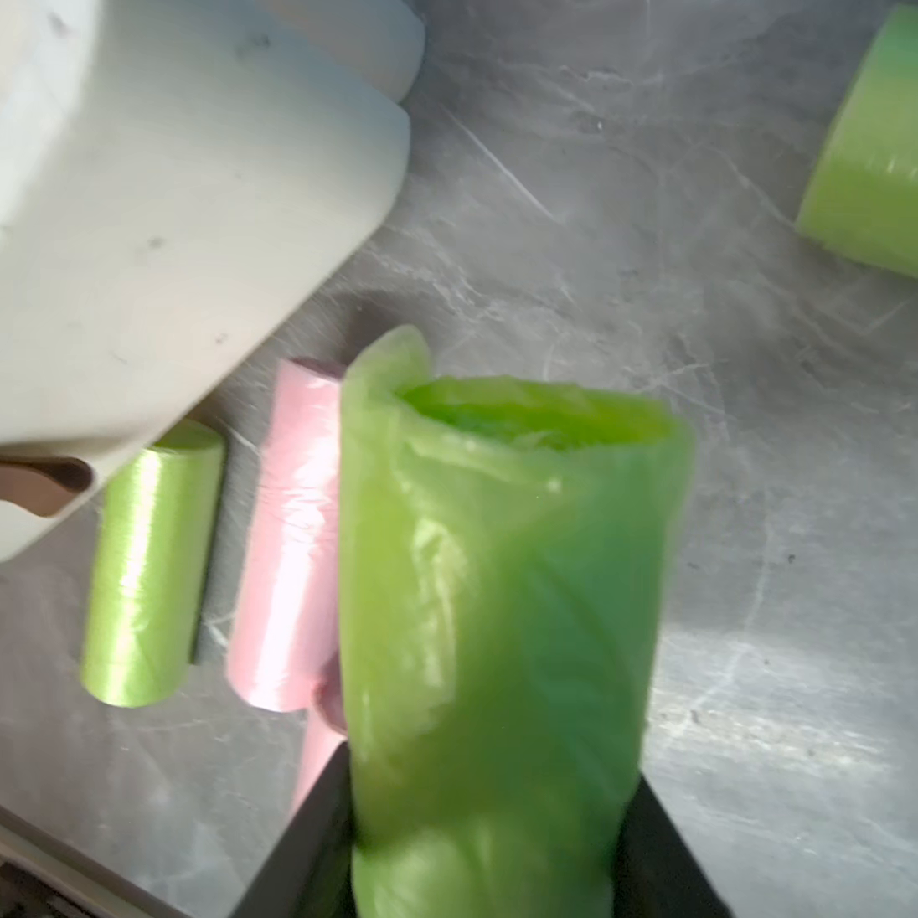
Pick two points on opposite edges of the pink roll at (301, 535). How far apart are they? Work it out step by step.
Actual size: about 12.9 cm
Opposite edges: (273, 709), (329, 366)
Size in pixels = sqrt((329 - 273)^2 + (709 - 366)^2) = 348 px
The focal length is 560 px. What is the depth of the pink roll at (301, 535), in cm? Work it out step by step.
Distance = focal length * actual size / size in pixels = 560 * 12.9 / 348 = 20.8 cm
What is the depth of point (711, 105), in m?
0.176
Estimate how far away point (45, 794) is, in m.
0.402
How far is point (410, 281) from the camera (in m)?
0.230
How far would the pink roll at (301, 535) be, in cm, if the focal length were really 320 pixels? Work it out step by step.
Distance = focal length * actual size / size in pixels = 320 * 12.9 / 348 = 11.9 cm
